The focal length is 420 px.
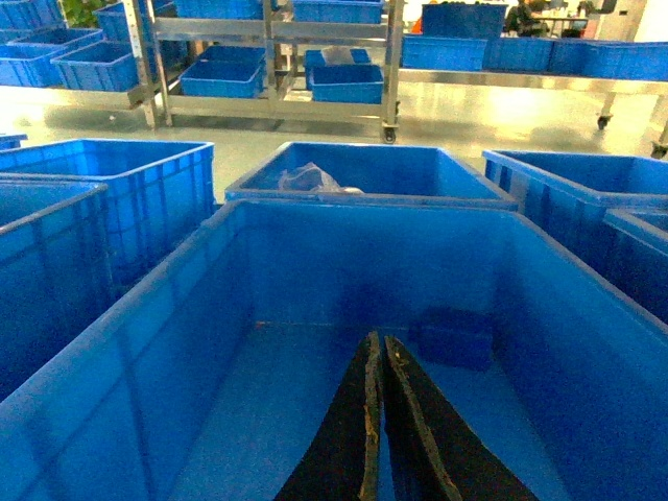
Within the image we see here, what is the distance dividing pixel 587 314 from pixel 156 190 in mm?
618

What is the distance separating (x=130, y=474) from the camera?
240mm

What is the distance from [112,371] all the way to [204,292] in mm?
137

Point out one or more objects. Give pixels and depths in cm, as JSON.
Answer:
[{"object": "large blue bin", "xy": [126, 356], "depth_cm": 23.3}]

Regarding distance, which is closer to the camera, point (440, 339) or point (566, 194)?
point (440, 339)

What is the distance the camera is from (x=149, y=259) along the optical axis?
2.168ft

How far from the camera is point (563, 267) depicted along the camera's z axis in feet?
1.11

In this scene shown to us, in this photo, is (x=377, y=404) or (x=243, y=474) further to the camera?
(x=243, y=474)

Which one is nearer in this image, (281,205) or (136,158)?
(281,205)

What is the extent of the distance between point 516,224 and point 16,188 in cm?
59.3

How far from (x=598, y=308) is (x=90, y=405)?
0.31m

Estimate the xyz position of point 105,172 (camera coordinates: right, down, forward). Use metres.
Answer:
(-0.543, -0.198, 0.954)

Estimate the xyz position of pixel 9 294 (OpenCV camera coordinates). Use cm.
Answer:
(-29.3, 3.1, 36.6)

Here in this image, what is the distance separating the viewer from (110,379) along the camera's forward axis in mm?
217

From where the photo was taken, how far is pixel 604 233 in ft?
1.58

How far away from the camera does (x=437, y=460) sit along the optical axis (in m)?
0.06

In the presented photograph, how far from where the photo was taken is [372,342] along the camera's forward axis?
0.10 meters

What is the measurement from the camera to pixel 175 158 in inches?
28.83
